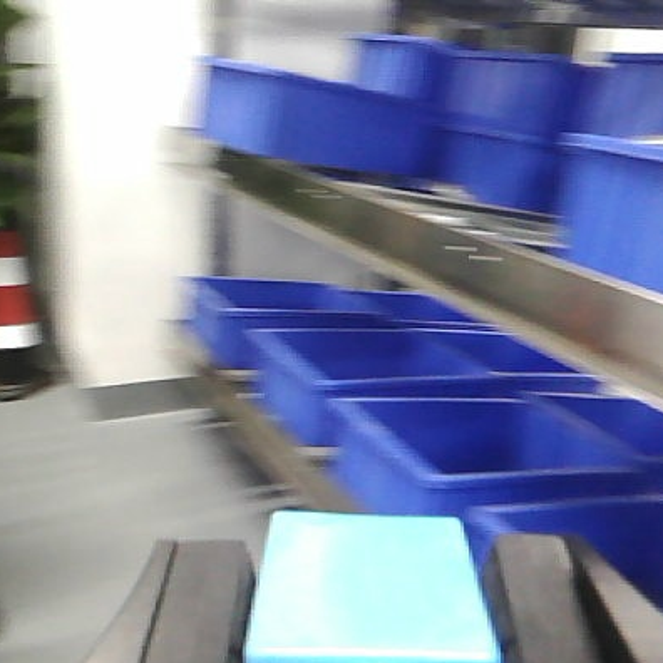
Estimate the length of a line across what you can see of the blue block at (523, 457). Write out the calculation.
Physical size: about 57.5 cm
Edge pixels: (337, 457), (630, 457)
Size in pixels = 630 - 337 = 293 px
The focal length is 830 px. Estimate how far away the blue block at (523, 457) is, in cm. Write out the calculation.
Depth = focal length * physical size / size in pixels = 830 * 57.5 / 293 = 162.9 cm
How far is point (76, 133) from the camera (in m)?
2.284
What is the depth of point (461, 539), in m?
0.117
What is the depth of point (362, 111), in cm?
189.6
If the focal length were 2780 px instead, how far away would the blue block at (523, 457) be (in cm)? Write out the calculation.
Depth = focal length * physical size / size in pixels = 2780 * 57.5 / 293 = 545.6 cm
